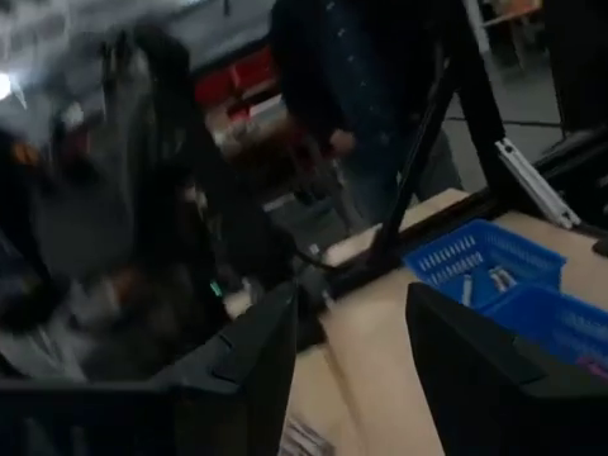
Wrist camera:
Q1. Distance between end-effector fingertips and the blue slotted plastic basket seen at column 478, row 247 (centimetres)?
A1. 44.5 centimetres

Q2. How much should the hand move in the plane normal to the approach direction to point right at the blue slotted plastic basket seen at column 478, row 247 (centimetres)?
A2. 18.7 centimetres to the right, then 13.9 centimetres down

